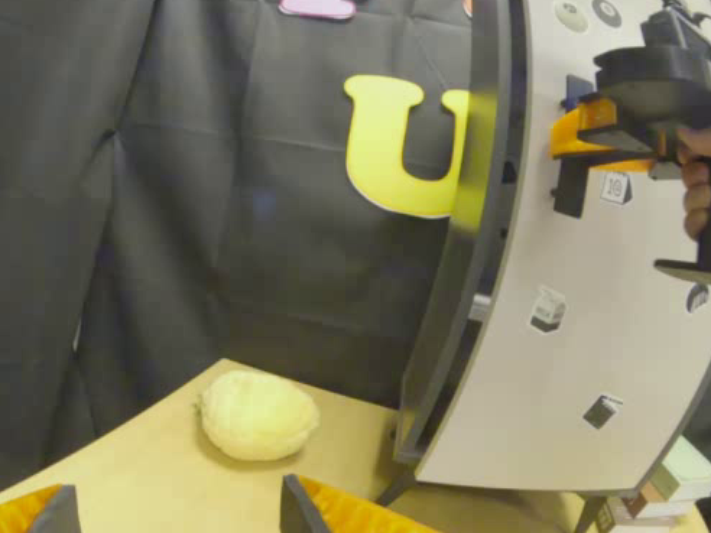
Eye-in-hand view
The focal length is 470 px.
the wooden table at pixel (155, 516) camera depth: 448mm.
dist the spot at (123, 334) to the spot at (269, 347): 382mm.
